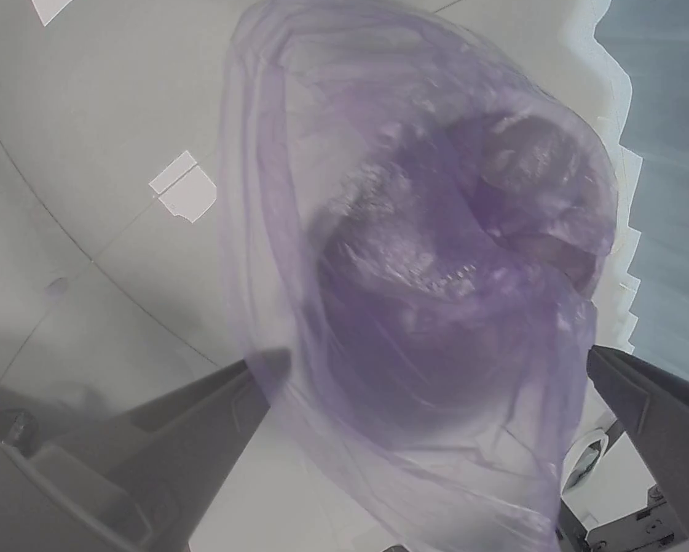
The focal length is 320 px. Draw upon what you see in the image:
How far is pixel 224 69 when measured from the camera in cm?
27.0

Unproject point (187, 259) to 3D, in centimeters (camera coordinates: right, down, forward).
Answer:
(-17.4, -1.2, 35.3)

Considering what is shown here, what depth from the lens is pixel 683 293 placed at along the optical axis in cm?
50.3

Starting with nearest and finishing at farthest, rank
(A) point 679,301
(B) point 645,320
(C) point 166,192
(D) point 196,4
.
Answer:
(D) point 196,4 < (C) point 166,192 < (A) point 679,301 < (B) point 645,320

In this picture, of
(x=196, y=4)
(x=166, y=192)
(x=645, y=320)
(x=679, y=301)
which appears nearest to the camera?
(x=196, y=4)

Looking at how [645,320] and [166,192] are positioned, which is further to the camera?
[645,320]

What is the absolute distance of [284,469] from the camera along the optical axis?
556 millimetres

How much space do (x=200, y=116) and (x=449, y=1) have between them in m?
0.311

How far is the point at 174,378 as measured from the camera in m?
0.408

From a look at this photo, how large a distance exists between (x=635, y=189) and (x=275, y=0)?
0.774 metres

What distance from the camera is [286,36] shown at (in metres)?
0.252

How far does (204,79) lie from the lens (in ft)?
0.888

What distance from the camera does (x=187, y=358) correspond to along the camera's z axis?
40.1 cm

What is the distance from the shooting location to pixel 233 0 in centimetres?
23.6

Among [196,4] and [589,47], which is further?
[589,47]

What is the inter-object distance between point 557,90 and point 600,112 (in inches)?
5.72

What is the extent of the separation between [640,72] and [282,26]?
1.896ft

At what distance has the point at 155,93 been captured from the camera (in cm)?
26.6

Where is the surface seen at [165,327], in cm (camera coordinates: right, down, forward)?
(-21.2, 6.6, 37.6)

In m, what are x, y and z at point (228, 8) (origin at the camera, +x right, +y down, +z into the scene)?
(-0.129, -0.241, 0.240)

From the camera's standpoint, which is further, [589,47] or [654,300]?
[654,300]

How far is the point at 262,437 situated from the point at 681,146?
855 millimetres

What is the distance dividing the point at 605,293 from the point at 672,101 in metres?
0.559
